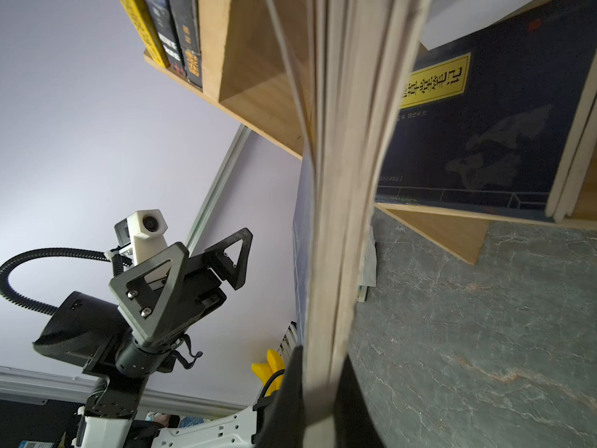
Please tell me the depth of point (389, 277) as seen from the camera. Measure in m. 0.531 metres
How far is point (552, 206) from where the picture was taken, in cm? 13.2 centimetres
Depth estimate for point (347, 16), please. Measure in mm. 50 millimetres
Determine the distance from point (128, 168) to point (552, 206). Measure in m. 0.748 metres
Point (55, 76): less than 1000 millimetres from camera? Yes
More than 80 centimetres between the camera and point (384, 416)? No
